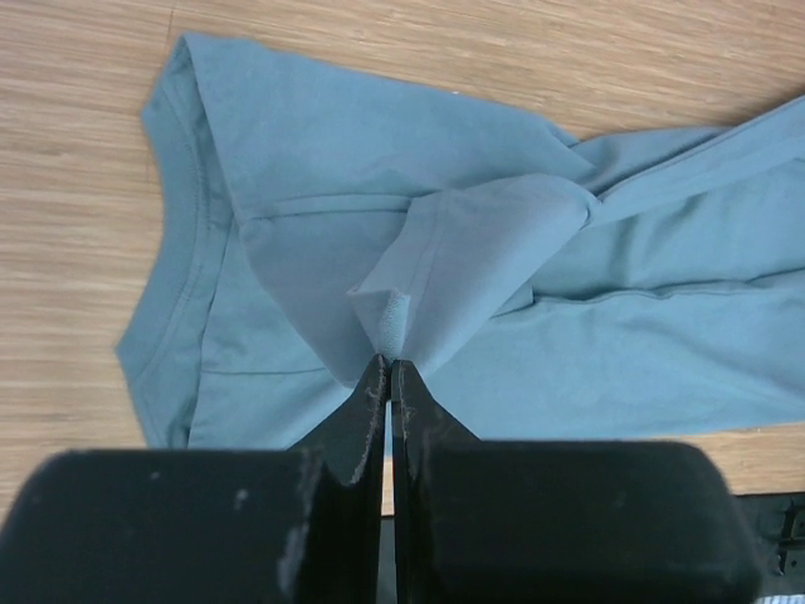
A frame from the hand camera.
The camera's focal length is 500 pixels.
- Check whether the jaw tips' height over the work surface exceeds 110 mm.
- yep
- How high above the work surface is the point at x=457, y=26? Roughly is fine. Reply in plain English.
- Measured up from the work surface, the point at x=457, y=26 is at 0 mm.
